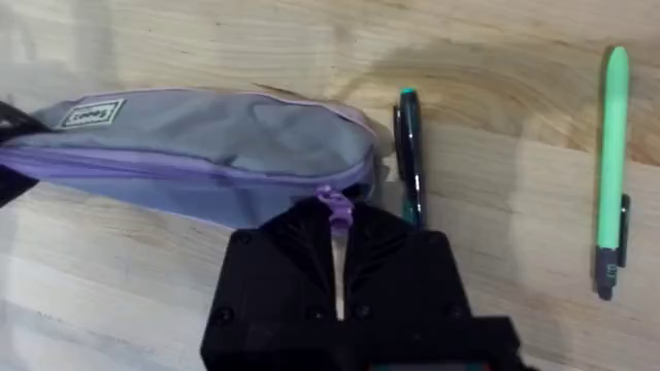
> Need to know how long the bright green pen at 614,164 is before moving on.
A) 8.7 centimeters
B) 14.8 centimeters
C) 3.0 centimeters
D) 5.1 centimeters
B
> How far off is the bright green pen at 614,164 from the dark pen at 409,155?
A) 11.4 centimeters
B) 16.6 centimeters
A
